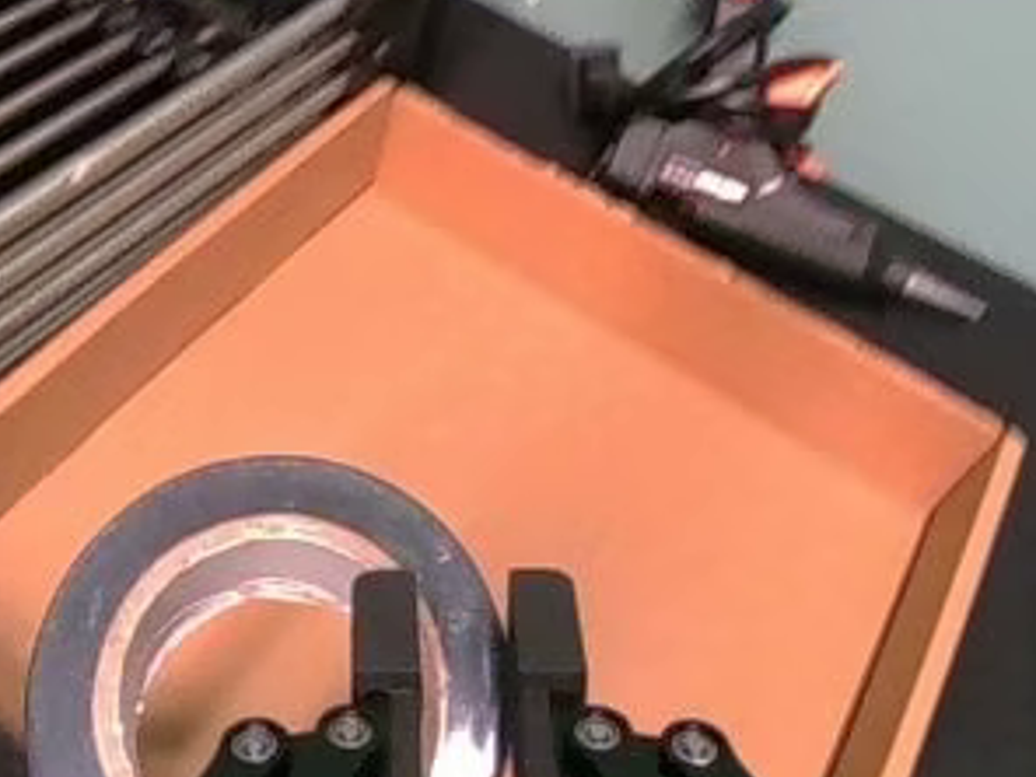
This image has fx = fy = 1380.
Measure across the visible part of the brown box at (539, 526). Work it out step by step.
Real size ≈ 20.9 cm
Edge pixels: (42, 353), (947, 669)
Apparent size = √((947 − 42)² + (669 − 353)²) = 959 px
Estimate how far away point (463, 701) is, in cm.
17.3
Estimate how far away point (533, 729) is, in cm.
15.8
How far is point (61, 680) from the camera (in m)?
0.176
